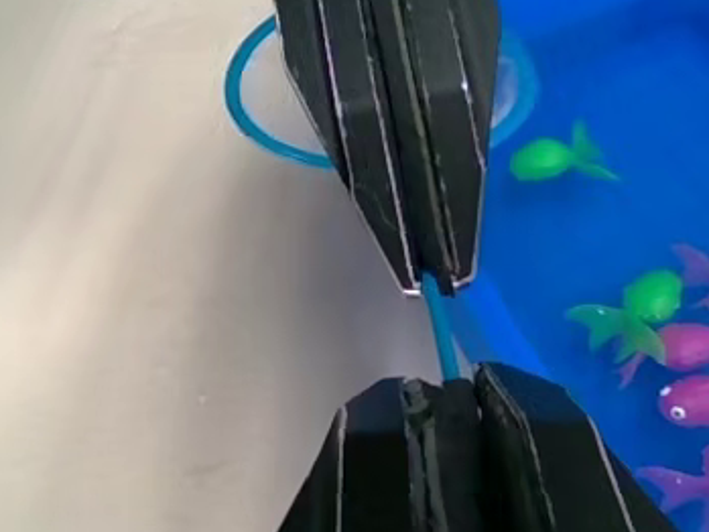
Input: Give me the range from the camera to the point at (439,55). A rough figure will do.
Output: 5 in
Input: What's the spatial distance between the point at (441,518) and the point at (439,55)? A rough figure will do.
Output: 3 in
Input: Guess how far the point at (677,88) is from the lens. A rough figure will do.
Output: 13 in
Input: what depth is the point at (411,476) at
A rough figure will do.
Output: 3 in
Input: farther from camera: the point at (51,216) or the point at (677,352)?
Output: the point at (51,216)
